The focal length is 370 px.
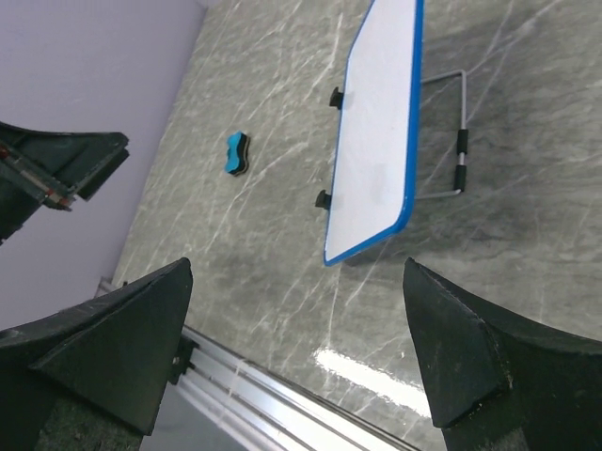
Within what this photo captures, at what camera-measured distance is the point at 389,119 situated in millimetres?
291

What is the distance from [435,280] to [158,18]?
97.3 cm

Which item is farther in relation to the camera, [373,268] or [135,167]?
[135,167]

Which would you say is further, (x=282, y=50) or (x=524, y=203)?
(x=282, y=50)

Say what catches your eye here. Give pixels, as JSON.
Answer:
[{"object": "wire stand", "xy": [461, 141]}]

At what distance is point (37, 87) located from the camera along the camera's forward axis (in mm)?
701

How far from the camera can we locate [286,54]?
0.636 meters

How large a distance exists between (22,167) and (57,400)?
1.096 feet

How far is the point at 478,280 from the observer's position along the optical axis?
0.339 metres

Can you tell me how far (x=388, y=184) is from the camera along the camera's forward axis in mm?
268

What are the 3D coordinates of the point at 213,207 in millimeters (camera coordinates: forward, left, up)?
(637, 163, 29)

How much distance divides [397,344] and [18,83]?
2.625 ft

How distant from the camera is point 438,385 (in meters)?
0.108

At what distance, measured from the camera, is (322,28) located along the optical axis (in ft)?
1.954

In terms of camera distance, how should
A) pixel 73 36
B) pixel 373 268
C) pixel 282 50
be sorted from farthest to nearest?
pixel 73 36 → pixel 282 50 → pixel 373 268

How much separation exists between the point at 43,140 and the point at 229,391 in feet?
1.200

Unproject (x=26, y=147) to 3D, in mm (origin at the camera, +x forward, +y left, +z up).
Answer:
(330, 254, 69)

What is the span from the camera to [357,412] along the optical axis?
0.374 meters
